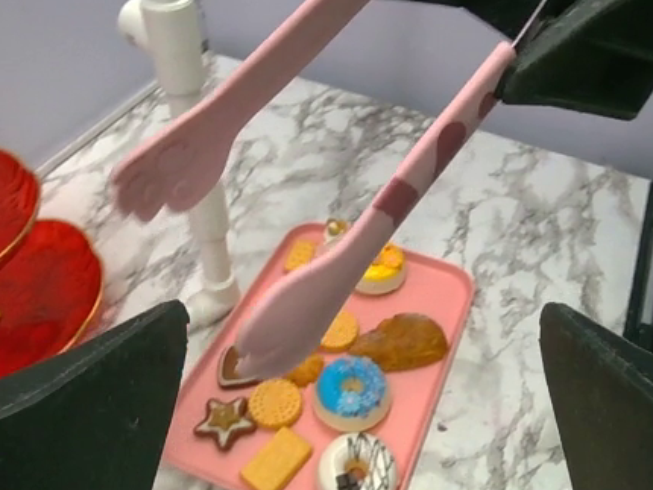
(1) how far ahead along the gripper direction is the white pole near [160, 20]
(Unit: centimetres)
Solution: Around 27.6 cm.
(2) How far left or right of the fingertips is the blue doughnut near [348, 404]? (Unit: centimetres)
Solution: Left 2.8 cm.
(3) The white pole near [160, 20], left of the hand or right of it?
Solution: Left.
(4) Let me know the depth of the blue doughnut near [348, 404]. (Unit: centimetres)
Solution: Around 51.3 cm.
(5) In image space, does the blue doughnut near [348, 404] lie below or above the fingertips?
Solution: Below.
